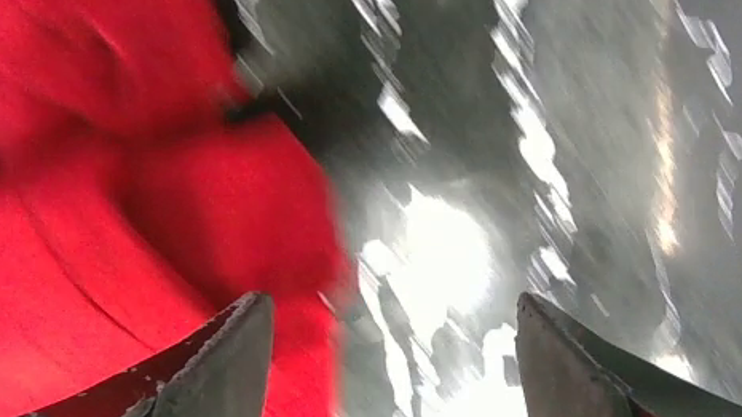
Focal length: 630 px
Should the jaws be shifted right to match up with the red cloth at pixel [75, 211]?
Answer:
No.
Along the gripper's pointing direction, how far is the fingertip plane from the red cloth at pixel [75, 211] (m)?
Answer:
Roughly 0.012 metres.
